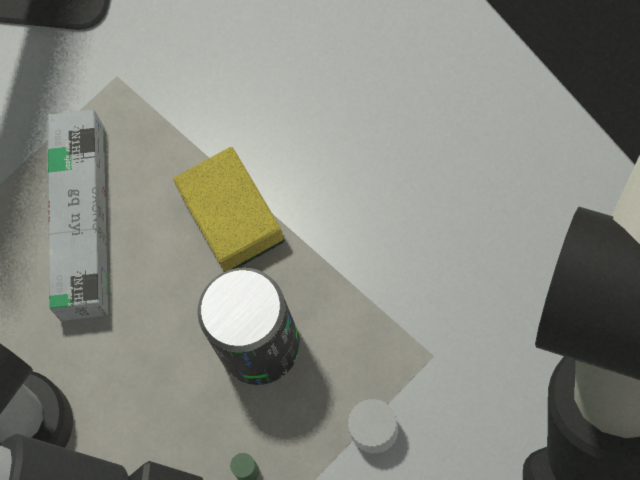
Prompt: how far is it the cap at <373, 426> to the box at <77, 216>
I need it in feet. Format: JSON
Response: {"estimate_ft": 1.1}

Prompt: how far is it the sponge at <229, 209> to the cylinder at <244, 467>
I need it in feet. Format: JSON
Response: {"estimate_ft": 0.8}

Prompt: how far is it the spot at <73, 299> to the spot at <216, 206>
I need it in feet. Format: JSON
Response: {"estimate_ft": 0.5}

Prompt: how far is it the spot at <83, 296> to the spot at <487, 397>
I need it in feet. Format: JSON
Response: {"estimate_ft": 1.2}

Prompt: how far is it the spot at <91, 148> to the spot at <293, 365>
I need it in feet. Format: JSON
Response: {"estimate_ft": 0.9}

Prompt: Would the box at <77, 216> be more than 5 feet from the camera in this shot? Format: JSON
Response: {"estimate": false}

